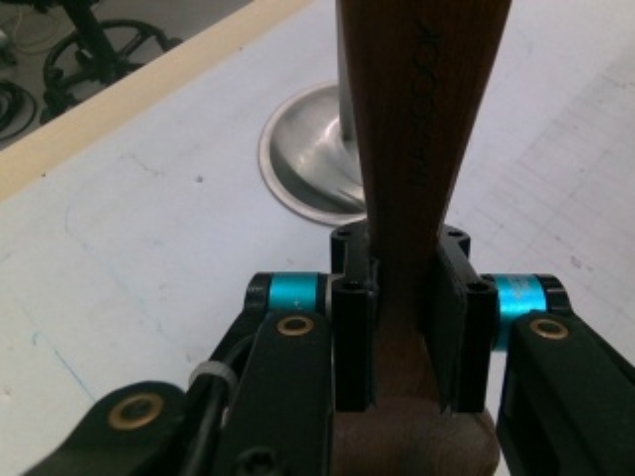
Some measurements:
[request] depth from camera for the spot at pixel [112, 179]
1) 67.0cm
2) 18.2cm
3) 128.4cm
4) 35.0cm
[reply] 4
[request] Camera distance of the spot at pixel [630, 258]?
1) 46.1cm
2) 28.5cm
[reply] 2
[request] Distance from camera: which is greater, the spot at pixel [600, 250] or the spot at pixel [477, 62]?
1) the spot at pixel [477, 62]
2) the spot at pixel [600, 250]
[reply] 2
